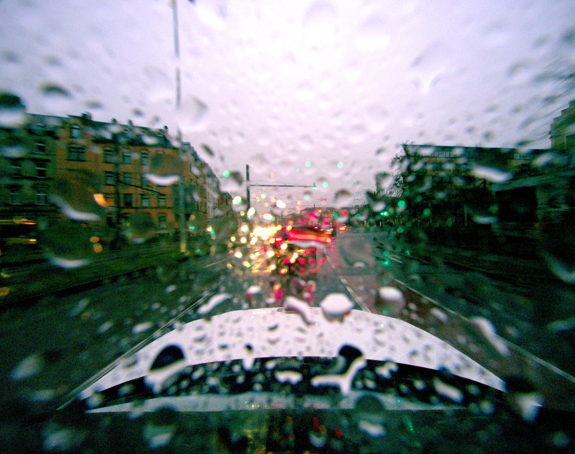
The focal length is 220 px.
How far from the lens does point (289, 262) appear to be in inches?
304

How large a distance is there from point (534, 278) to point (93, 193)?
149 feet

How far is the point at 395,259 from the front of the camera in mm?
9607

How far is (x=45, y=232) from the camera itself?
1952 centimetres

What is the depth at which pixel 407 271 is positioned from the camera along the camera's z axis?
700 centimetres

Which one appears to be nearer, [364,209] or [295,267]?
[295,267]

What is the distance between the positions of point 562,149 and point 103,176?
4680 cm

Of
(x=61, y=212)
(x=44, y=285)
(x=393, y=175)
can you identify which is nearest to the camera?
(x=44, y=285)

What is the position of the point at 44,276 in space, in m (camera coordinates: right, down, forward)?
(-6.79, 1.39, 5.91)

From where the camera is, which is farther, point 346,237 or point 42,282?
point 346,237

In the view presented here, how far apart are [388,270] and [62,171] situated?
4472 cm

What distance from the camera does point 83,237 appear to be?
3198 centimetres

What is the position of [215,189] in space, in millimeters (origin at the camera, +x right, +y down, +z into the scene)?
(-23071, -10840, 64840)

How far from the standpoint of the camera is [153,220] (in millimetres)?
35080

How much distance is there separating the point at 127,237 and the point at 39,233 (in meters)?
15.3

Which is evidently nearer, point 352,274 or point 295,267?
point 352,274

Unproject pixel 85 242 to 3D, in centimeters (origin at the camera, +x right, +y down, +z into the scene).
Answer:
(-2950, 238, 3081)

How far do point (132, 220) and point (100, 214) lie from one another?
415cm

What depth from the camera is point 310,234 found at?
7776 millimetres

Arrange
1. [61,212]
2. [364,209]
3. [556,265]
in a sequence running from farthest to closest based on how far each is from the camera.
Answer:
[364,209] > [61,212] > [556,265]

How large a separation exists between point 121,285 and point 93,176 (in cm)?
3788

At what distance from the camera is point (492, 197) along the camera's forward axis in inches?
824

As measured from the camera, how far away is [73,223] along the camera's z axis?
31.6m
